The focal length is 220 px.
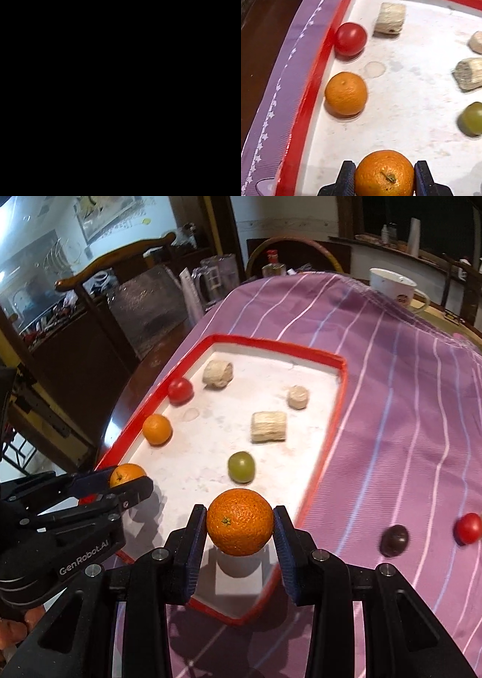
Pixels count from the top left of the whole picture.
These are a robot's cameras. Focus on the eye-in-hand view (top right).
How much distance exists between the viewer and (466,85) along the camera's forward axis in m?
0.186

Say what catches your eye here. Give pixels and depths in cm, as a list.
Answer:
- orange (384,181): 10.0 cm
- green fruit (475,118): 15.8 cm
- oranges (347,94): 16.4 cm
- red-rimmed white tray (422,107): 18.5 cm
- tomato (350,39): 19.8 cm

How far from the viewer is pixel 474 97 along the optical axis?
0.190 metres

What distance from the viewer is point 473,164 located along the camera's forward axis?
6.16 inches

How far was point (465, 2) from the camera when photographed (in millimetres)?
250

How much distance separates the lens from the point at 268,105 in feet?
0.674

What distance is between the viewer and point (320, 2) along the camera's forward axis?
258 millimetres

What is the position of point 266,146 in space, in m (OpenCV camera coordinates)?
(-0.088, 0.043, 0.185)

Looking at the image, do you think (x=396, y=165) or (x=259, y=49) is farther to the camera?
(x=259, y=49)

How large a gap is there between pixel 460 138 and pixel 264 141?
0.175m

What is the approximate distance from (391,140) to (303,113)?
7.1cm

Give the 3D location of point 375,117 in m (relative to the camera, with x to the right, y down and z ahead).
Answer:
(0.011, 0.016, 0.180)

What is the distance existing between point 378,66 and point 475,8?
0.169m

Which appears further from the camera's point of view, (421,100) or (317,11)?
(317,11)

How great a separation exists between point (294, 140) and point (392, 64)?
0.117 m

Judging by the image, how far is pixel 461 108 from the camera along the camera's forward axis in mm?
184

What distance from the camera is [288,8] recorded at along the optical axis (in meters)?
0.316

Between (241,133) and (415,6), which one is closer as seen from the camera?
(241,133)
